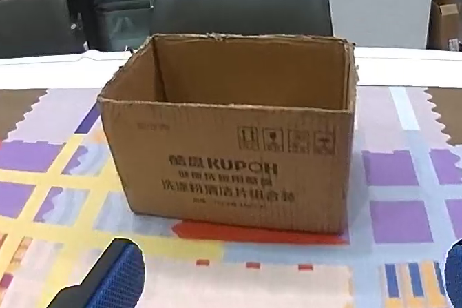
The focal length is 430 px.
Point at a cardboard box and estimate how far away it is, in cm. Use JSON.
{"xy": [217, 128], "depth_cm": 35.9}
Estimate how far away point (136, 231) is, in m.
0.43
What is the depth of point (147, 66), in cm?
46.9
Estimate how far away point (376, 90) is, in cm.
67.0
